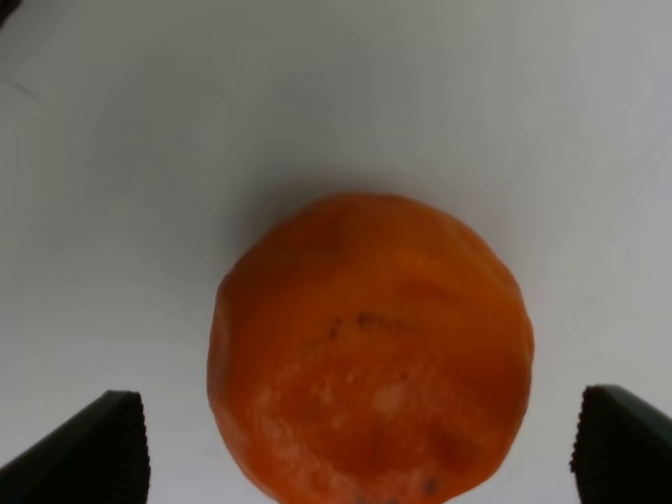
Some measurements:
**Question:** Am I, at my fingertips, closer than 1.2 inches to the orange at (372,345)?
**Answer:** Yep.

